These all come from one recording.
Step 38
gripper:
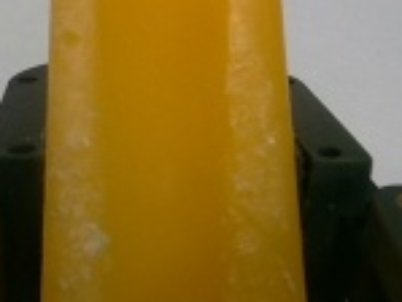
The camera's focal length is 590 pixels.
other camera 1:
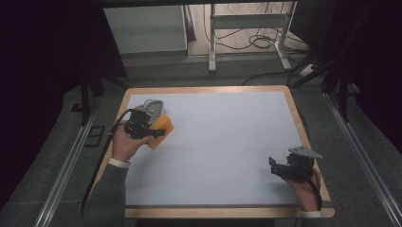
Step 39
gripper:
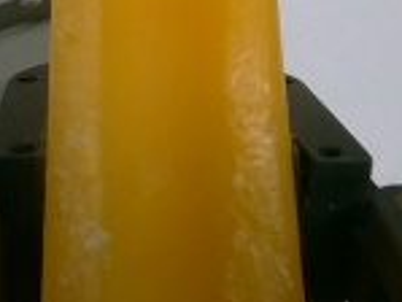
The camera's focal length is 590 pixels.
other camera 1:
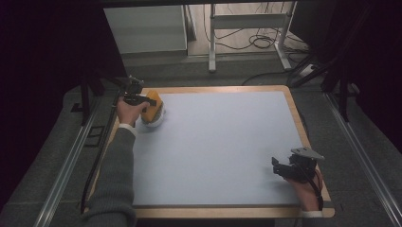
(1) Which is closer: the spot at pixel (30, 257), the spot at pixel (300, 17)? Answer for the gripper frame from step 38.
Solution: Closer: the spot at pixel (30, 257)
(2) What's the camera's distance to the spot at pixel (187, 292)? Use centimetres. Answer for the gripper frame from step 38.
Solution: Its depth is about 7.1 centimetres.
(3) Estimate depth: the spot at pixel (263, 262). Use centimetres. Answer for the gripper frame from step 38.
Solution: Looks like 7.3 centimetres.
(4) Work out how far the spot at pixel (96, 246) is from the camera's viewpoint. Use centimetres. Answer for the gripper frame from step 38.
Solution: Close to 7.1 centimetres.
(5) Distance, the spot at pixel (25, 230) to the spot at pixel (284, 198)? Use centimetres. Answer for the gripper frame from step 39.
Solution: Around 3.6 centimetres, point to point.
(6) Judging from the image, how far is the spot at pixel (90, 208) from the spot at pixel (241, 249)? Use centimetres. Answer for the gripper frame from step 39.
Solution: That's roughly 1.9 centimetres.
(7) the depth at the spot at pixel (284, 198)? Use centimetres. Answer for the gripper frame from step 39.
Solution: 7.7 centimetres from the camera.
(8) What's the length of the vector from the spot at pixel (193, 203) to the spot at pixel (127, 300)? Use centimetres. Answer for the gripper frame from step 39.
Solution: Straight line: 1.4 centimetres.
